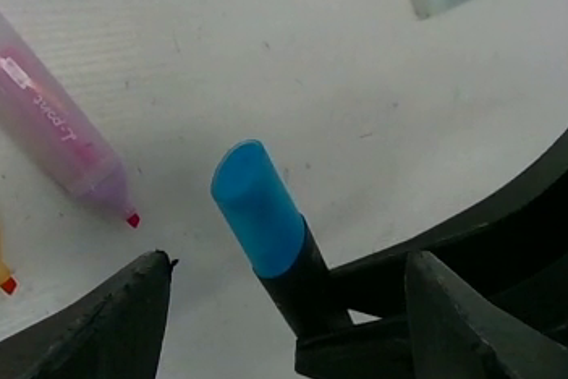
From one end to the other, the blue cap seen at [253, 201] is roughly 3.8 centimetres.
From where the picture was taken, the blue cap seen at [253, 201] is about 17.5 centimetres away.
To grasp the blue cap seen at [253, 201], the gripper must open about 2.0 centimetres.
